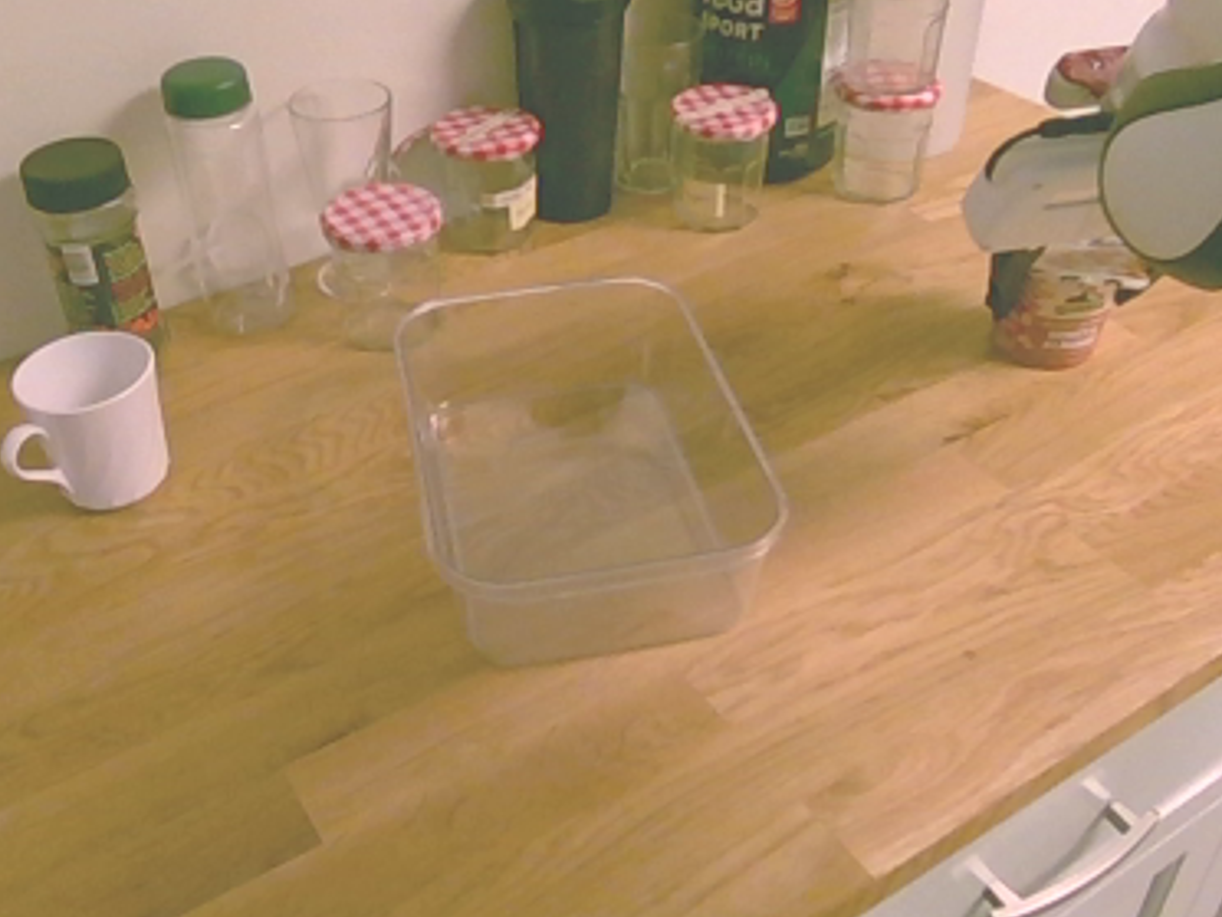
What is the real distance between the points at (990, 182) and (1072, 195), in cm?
4.5
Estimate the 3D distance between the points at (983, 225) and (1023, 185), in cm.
3.8
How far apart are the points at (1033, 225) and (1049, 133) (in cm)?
6.7
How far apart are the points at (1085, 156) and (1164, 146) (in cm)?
16.4
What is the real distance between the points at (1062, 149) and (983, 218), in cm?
5.6
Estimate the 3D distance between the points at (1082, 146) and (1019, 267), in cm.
10.5
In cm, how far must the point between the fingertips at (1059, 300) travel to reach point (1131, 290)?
4.4
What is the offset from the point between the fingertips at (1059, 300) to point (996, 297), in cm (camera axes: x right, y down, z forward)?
-4.9, -0.1, -2.0
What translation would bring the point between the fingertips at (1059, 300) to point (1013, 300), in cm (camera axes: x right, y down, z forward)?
-4.4, 0.3, -3.3
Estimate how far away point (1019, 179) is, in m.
0.712
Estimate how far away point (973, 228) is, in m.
0.755
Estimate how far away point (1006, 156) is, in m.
0.708
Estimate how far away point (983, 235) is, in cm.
74.8
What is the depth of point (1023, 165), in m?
0.711
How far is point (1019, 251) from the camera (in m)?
0.783
